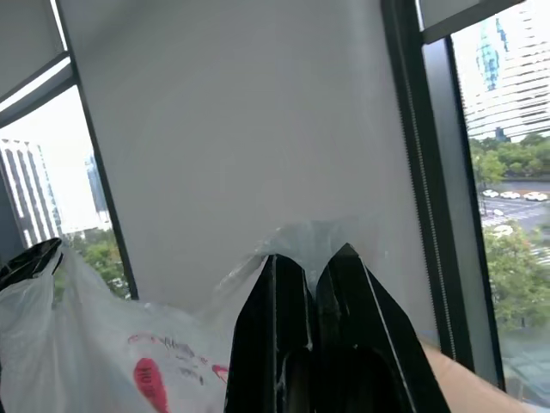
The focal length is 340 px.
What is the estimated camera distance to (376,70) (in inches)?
30.93

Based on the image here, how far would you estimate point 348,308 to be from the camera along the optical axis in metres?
0.07

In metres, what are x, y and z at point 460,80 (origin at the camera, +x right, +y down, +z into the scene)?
(0.441, -0.291, 0.775)

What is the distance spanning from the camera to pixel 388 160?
0.80 meters

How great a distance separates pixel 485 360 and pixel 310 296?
0.99 m

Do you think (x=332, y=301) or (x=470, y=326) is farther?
(x=470, y=326)

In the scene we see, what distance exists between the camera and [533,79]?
28.33 inches

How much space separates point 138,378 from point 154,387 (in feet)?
0.04

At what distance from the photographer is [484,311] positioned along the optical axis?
2.739 feet

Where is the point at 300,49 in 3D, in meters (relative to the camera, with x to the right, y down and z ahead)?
(0.075, -0.388, 0.835)

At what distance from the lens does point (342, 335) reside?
6.3 centimetres

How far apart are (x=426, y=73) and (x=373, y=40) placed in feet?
0.47

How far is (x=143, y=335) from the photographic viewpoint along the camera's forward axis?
24.2 cm

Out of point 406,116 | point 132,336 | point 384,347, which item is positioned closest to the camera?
point 384,347

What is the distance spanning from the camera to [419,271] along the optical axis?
0.81m

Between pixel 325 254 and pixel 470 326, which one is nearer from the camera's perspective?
pixel 325 254

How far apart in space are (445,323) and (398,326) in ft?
2.85
